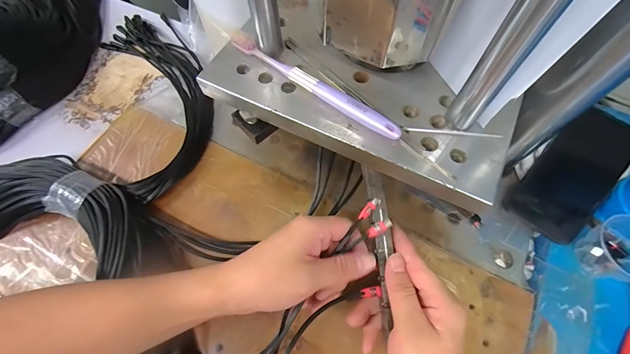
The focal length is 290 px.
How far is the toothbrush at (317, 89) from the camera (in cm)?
25.9
